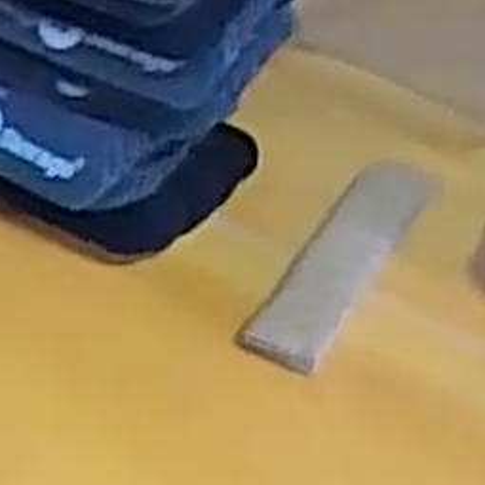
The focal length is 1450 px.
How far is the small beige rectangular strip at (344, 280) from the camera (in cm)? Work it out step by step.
Edges: (403, 163), (271, 361)
Real size ≈ 6.5 cm
Apparent size = √((403 - 271)² + (361 - 163)²) = 238 px
Depth = focal length × real size / apparent size = 1450 × 6.5 / 238 = 39.6 cm
